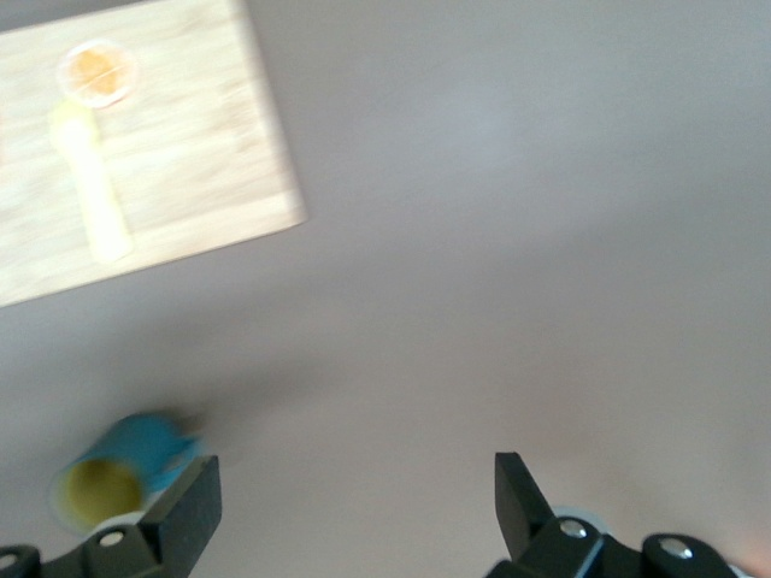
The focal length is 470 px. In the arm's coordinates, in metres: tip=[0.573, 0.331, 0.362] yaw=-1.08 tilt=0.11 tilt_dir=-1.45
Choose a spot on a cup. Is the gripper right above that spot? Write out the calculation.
Cup: pixel (122, 471)
Where the gripper would land: (343, 296)
Error right in the image ≈ -0.202 m
Error up in the image ≈ -0.135 m
Image right, in the arm's axes = (cos(yaw), sin(yaw)) = (cos(-1.08), sin(-1.08)) = (0.471, -0.882)
Image up, in the arm's axes = (-sin(yaw), cos(yaw)) = (0.882, 0.471)
Move = error right × image right + error up × image up = -0.202 × (0.471, -0.882) + (-0.135) × (0.882, 0.471) = (-0.214, 0.115) m
New position = tip + move = (0.573, 0.331) + (-0.214, 0.115) = (0.359, 0.446) m
Length of the move = √((-0.214)² + 0.115²) = 0.243 m
Lined up (within 0.02 m)? 0.243 ≥ 0.02, so no
